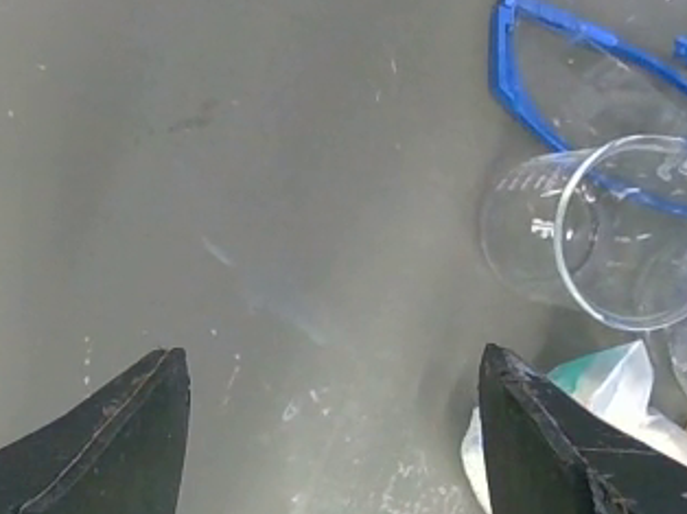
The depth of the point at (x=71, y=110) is 11.1 in.
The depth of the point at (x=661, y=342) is 12.8 in.
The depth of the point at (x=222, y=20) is 11.4 in.
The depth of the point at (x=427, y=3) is 12.0 in.
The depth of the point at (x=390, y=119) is 12.0 in.
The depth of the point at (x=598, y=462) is 3.7 in.
